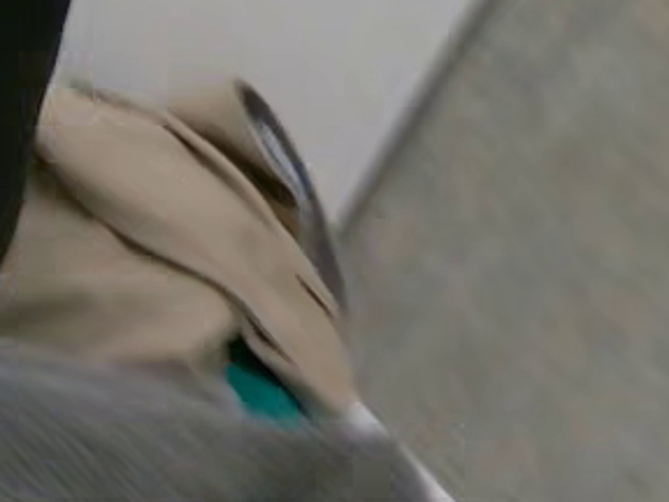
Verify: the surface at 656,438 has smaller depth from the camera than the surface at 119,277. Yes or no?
no

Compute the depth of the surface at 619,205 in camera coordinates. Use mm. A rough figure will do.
669

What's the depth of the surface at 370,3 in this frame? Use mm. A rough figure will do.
753

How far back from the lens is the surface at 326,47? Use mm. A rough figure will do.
754

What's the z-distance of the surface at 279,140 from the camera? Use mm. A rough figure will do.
656

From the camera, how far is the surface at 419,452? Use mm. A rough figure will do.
735

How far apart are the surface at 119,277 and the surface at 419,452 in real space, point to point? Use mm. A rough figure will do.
383

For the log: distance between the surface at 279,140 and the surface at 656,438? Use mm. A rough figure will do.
332

